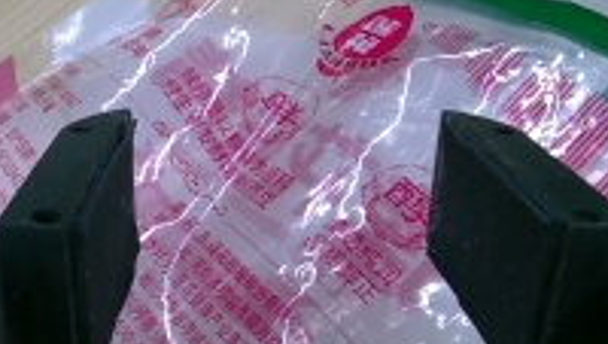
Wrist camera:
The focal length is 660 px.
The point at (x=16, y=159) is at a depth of 15 centimetres.
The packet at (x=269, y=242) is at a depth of 14 centimetres.
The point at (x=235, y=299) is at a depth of 13 centimetres.
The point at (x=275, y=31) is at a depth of 17 centimetres.
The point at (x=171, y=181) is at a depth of 15 centimetres.
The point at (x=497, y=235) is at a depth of 9 centimetres.
